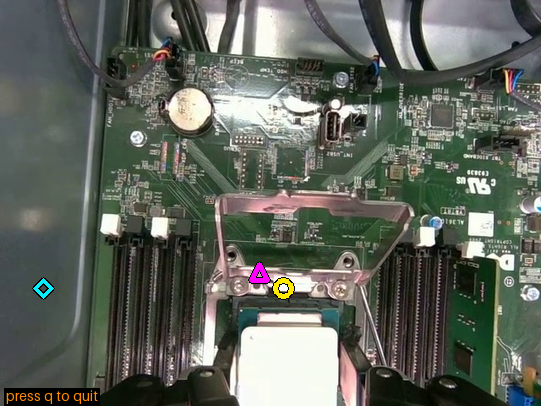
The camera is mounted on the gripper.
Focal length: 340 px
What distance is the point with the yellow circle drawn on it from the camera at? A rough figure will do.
6 inches
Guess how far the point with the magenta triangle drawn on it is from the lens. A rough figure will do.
6 inches
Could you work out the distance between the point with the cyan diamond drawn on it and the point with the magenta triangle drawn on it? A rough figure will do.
3 inches
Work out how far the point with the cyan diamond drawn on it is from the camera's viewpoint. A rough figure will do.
5 inches
